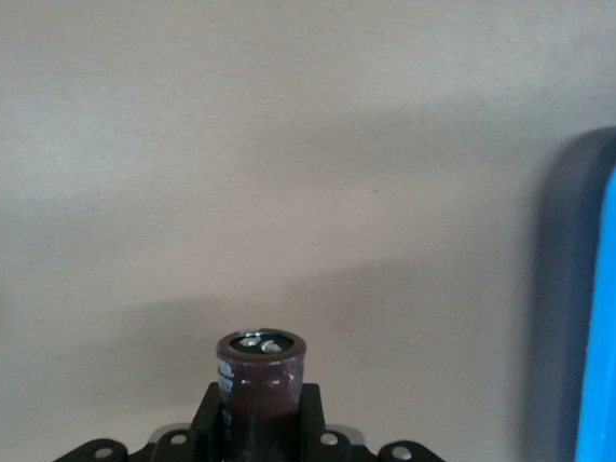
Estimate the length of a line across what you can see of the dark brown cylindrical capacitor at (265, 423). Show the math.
Real size ≈ 2.3 cm
Edges: (223, 423), (297, 423)
Apparent size = 297 - 223 = 74 px
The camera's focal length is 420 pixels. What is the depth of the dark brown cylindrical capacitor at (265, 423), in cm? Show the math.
Distance from the camera = focal length * real size / apparent size = 420 * 2.3 / 74 = 13.1 cm
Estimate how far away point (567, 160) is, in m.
0.218
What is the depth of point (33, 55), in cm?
19.5
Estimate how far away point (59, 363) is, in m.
0.239
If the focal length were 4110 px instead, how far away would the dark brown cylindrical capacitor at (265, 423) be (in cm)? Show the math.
Distance from the camera = focal length * real size / apparent size = 4110 * 2.3 / 74 = 127.7 cm
